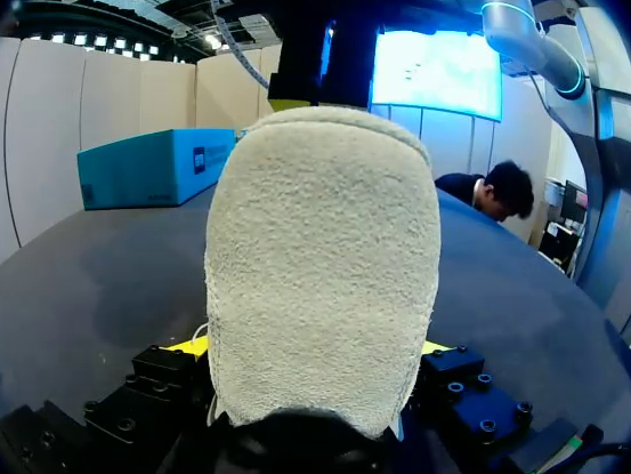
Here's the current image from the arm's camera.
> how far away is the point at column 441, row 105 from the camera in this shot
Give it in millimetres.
1324
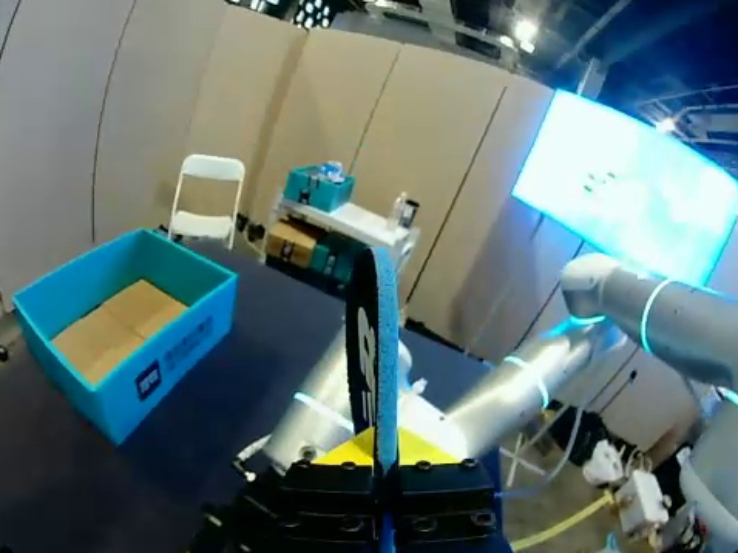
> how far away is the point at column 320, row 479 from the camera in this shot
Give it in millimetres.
76
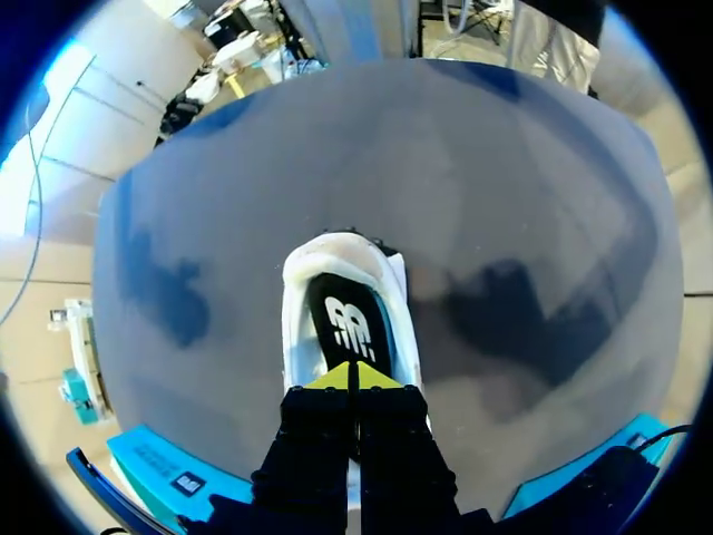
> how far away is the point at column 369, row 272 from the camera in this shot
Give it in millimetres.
123
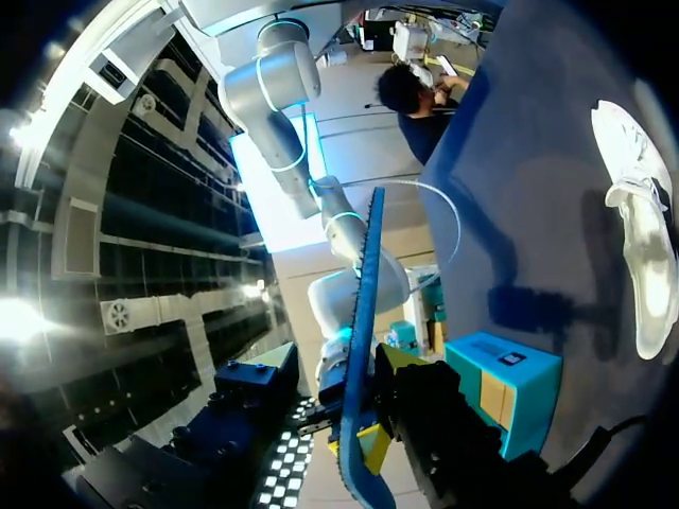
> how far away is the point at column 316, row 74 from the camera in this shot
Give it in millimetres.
288
